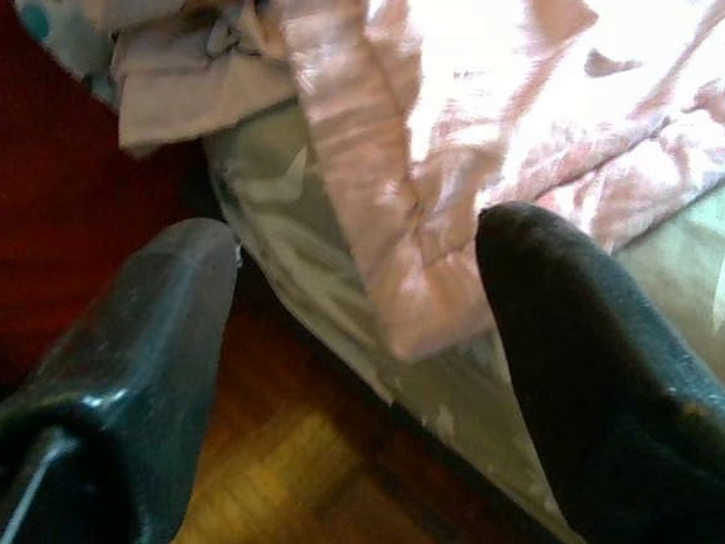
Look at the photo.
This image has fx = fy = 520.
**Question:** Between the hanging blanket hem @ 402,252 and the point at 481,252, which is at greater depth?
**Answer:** The hanging blanket hem @ 402,252.

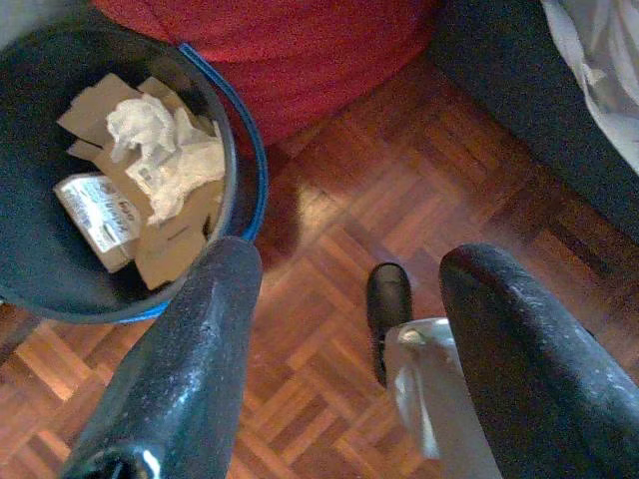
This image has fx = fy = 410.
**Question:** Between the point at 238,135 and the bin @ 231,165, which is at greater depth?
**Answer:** The point at 238,135.

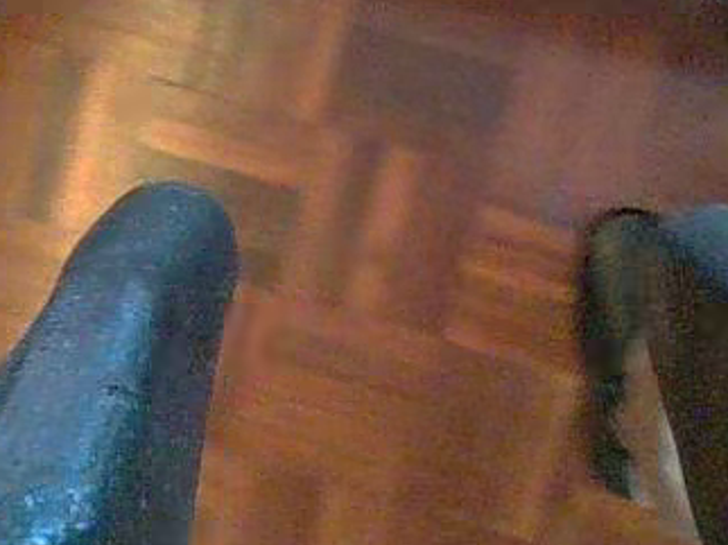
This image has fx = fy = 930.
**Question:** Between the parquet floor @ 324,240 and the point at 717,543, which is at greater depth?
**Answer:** The parquet floor @ 324,240.

